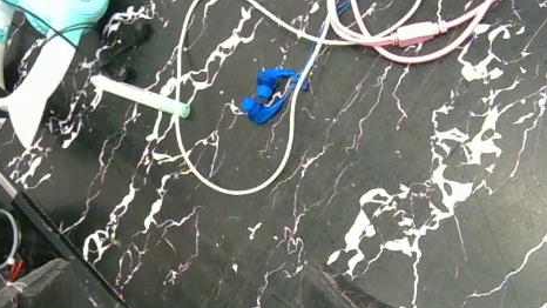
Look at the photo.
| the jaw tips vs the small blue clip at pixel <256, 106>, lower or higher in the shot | lower |
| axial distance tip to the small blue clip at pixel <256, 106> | 24.6 cm |
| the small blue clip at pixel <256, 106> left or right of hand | right |
